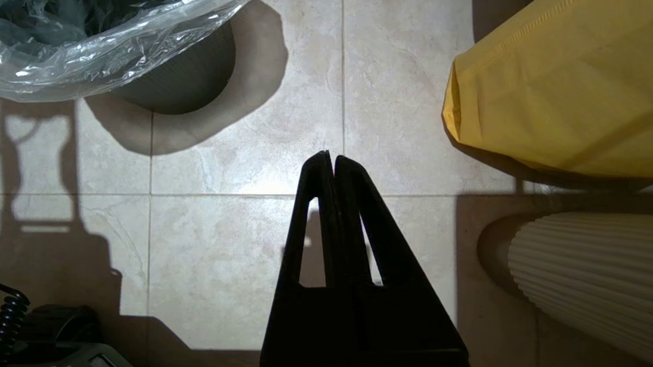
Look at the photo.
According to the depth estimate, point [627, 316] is 0.347 meters from the camera.
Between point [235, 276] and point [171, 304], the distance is 0.106 meters.
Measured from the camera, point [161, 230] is 0.570 meters away.
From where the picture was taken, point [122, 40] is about 0.285 meters away.
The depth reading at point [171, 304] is 0.566 meters.
